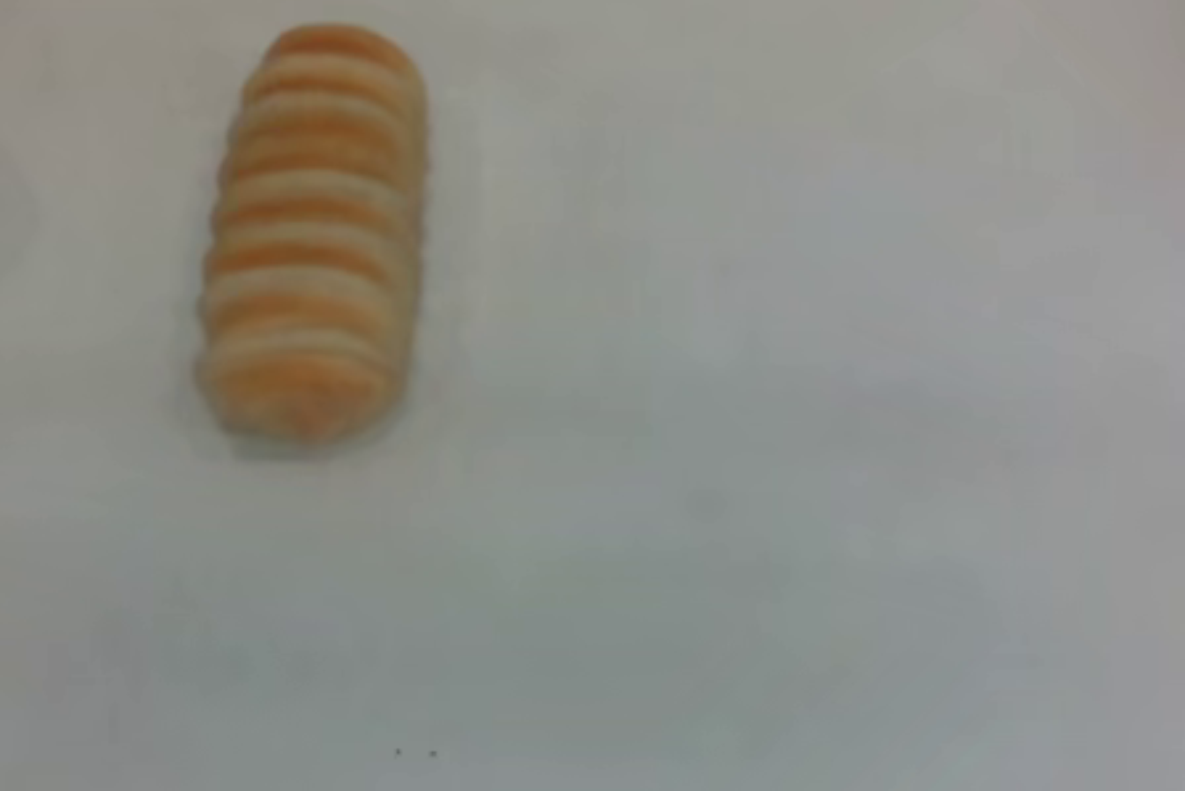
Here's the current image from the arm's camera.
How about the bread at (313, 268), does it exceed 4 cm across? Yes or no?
yes

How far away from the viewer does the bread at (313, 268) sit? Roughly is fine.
47 cm

